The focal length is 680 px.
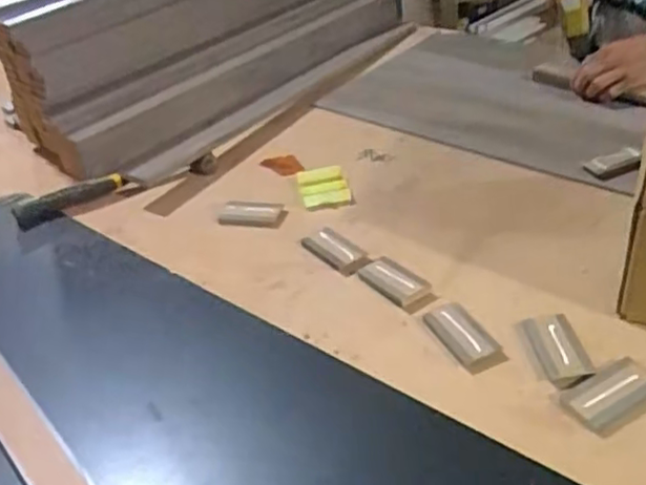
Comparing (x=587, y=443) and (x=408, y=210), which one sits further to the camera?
(x=408, y=210)

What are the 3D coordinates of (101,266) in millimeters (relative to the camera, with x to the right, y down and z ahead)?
(-267, 28, 829)

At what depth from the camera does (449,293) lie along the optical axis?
73.0 cm

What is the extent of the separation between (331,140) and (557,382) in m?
0.443

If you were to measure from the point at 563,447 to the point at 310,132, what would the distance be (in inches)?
20.97

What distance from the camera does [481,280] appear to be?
2.390ft

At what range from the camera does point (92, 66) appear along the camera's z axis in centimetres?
97.2

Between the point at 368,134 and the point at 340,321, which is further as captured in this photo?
the point at 368,134

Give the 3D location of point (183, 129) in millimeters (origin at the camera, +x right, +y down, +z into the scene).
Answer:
(-198, -160, 972)

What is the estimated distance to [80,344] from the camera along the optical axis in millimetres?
826

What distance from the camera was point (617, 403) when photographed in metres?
0.561

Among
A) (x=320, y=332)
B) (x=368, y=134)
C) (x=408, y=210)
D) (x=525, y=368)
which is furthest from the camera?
(x=408, y=210)

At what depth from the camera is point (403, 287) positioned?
732mm

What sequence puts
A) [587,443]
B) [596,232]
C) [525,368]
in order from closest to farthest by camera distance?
1. [587,443]
2. [525,368]
3. [596,232]

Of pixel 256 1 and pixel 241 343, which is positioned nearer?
pixel 241 343

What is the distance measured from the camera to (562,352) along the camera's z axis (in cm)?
61.2

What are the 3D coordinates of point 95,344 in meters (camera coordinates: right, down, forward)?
(-0.272, 0.122, 0.821)

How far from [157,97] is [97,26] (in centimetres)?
12.2

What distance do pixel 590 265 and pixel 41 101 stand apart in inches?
31.03

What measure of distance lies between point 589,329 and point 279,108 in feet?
1.520

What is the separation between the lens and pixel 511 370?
614 millimetres

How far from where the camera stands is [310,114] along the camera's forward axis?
2.896 ft

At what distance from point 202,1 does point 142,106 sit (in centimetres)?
20.9
